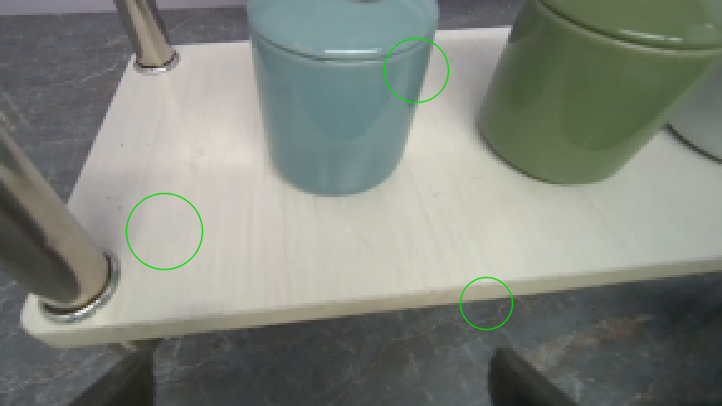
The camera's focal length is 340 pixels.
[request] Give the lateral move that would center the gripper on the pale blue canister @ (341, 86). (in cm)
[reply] 1.0cm right, roughly.
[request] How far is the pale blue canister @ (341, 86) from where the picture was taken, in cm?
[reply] 12.2cm.
